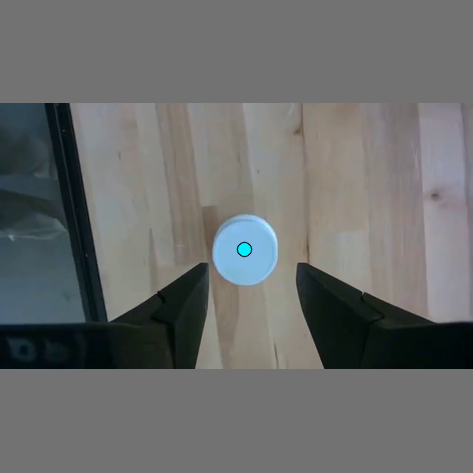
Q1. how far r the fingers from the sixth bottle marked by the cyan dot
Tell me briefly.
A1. The sixth bottle marked by the cyan dot is 1.0 inches away.

